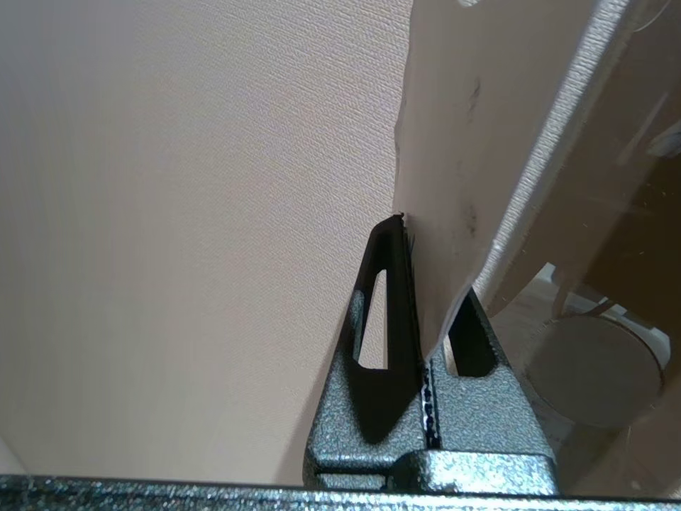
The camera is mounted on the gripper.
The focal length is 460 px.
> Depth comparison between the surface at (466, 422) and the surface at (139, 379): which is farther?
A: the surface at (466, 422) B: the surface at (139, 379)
B: the surface at (139, 379)
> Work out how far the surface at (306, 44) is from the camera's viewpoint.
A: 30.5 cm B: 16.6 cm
B: 16.6 cm
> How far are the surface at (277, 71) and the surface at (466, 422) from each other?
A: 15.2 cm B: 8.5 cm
A: 15.2 cm
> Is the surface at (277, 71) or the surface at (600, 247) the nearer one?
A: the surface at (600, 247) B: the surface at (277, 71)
A: the surface at (600, 247)
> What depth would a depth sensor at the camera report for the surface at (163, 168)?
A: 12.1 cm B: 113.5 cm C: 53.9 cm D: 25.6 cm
D: 25.6 cm
